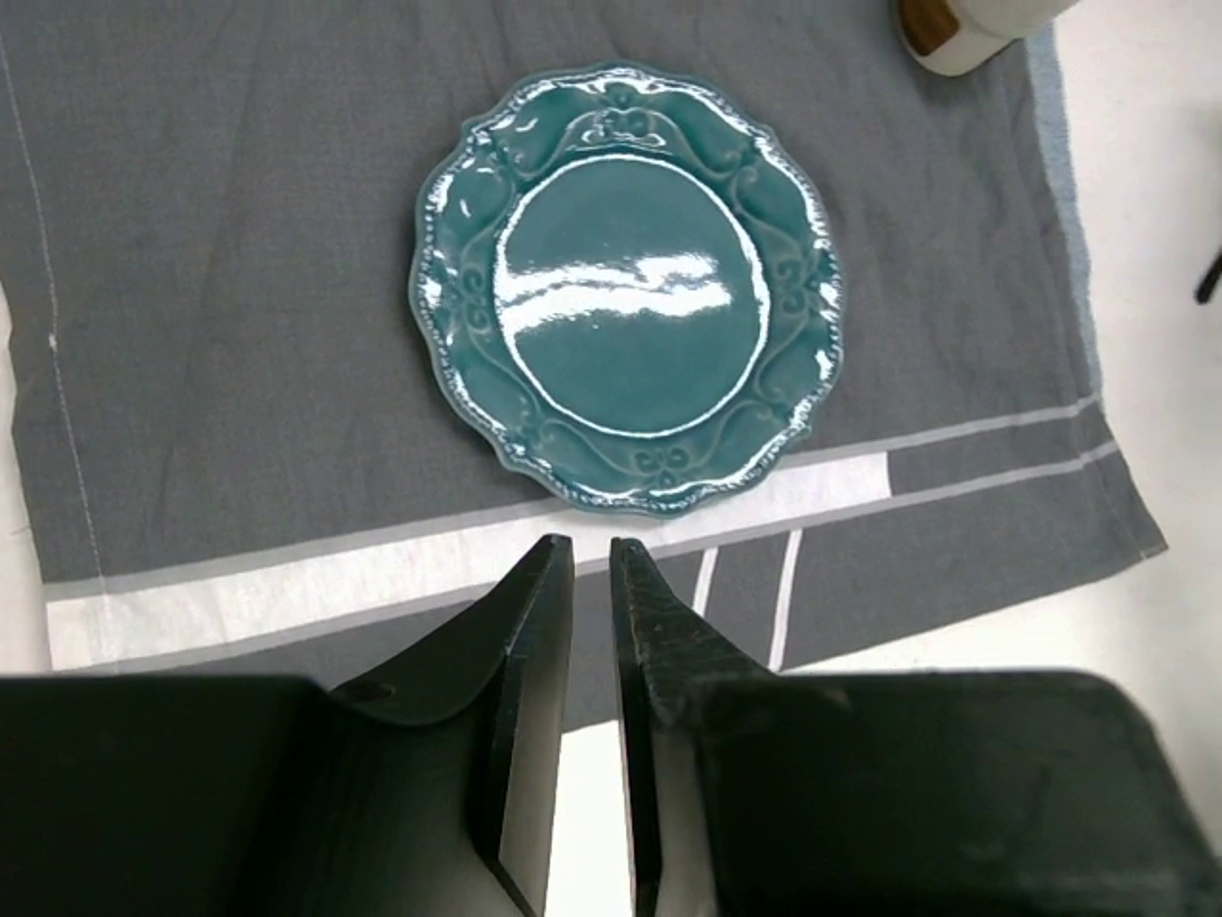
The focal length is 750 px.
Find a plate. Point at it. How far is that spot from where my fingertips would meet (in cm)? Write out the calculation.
Where the fingertips would meet: pixel (587, 550), depth ≈ 14.9 cm
Plate: pixel (625, 297), depth ≈ 34.9 cm
Forward = object depth − fingertip depth = 34.9 − 14.9 = 20.0 cm
Right of the fingertips ≈ 1.0 cm
Down from the fingertips ≈ -9.6 cm
Total distance = √(forward² + right² + down²) = √(20.0² + 1.0² + (-9.6)²) = 22.2 cm
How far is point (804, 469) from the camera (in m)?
0.38
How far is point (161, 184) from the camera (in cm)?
29.1
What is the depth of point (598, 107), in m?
0.34
